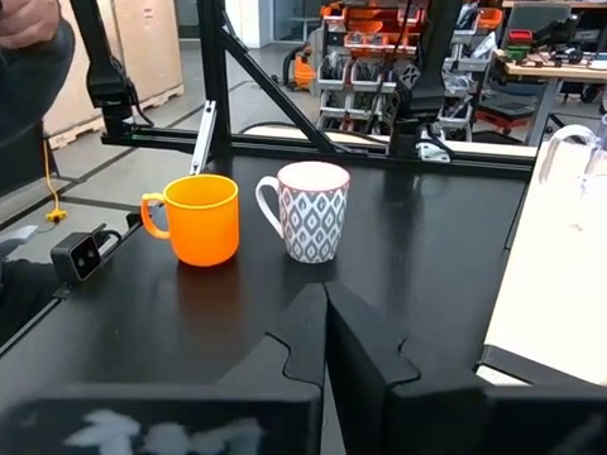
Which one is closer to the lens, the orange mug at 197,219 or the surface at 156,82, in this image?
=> The orange mug at 197,219 is nearer the lens.
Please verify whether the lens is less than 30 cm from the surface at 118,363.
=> Nope
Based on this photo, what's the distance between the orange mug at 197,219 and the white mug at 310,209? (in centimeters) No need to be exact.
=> Close to 12 cm.
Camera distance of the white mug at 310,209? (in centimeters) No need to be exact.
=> Around 45 cm.
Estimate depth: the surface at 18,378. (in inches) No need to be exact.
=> The surface at 18,378 sits about 13 in away.
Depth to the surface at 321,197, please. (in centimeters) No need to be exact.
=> Roughly 44 cm.
